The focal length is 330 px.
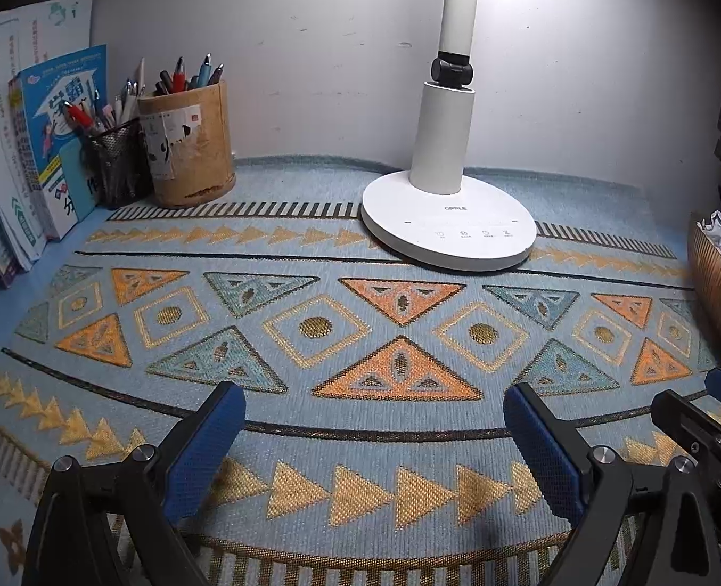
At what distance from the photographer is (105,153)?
0.271 m

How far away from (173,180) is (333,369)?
25.2cm

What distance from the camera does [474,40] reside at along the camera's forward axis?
0.248m

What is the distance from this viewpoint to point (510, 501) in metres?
0.114

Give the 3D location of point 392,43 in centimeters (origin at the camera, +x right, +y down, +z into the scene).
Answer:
(3.0, -25.4, 26.2)

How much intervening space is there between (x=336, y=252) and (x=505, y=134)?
0.811 ft

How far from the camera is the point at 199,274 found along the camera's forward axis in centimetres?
22.2

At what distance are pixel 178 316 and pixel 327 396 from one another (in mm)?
114

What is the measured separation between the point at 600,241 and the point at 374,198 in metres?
0.250

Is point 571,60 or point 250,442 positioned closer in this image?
point 250,442

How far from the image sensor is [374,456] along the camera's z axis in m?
0.133

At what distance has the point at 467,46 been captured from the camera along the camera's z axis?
206 millimetres

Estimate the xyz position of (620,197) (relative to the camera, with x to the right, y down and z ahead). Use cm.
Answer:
(35.5, -13.1, 32.9)

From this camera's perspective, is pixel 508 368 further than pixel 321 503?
Yes

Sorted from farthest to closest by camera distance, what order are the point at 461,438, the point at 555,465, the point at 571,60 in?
the point at 571,60, the point at 461,438, the point at 555,465

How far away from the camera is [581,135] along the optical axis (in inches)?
11.72

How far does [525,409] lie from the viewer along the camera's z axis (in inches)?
3.63

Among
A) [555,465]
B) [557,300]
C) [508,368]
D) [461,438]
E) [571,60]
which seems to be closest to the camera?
[555,465]

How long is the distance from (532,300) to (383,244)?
12.1cm

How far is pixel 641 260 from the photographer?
0.265m

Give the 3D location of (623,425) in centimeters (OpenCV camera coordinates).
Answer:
(15.3, 7.9, 13.4)

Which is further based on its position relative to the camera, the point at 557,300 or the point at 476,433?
the point at 557,300

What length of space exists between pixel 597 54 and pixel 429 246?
0.329 metres
